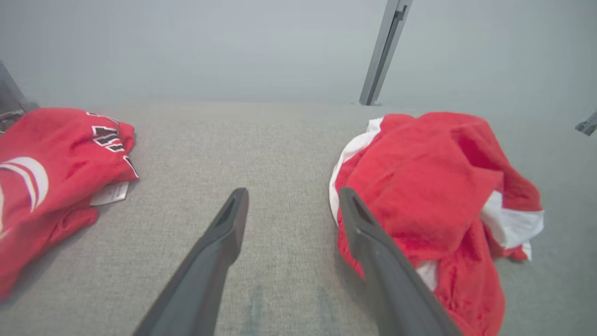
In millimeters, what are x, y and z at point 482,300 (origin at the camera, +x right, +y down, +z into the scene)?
(112, 76, 135)

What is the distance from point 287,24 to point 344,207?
0.615 meters

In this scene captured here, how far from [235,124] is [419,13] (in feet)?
1.970

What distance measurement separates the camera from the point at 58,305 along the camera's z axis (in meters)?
0.149

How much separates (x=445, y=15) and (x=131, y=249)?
830mm

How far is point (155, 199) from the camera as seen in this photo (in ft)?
0.709

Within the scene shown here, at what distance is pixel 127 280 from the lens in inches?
6.47

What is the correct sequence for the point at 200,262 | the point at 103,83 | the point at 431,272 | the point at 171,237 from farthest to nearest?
1. the point at 103,83
2. the point at 171,237
3. the point at 431,272
4. the point at 200,262

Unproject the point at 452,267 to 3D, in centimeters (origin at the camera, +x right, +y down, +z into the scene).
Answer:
(9.5, 5.6, 13.9)

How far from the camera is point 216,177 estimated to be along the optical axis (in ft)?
0.798

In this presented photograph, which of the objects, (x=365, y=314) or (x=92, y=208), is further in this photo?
(x=92, y=208)

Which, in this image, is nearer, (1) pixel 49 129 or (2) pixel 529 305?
(2) pixel 529 305

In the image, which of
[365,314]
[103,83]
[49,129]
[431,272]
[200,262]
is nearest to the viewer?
[200,262]

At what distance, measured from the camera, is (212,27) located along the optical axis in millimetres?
550

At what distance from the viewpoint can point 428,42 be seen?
0.638 metres

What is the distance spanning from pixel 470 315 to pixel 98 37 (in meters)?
0.828

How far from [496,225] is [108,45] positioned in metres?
0.813

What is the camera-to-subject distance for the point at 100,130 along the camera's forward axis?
219 millimetres

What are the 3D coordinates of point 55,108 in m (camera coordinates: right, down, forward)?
(-0.267, -0.076, 0.235)

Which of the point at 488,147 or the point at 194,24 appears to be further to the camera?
the point at 194,24

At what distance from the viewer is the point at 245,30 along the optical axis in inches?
22.17

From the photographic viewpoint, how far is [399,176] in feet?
0.522

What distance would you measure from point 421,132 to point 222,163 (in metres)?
0.204
